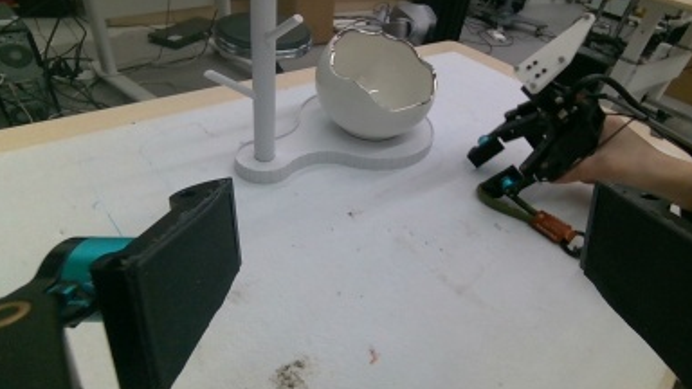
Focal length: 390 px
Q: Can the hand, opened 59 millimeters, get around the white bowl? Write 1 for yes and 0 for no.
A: 0
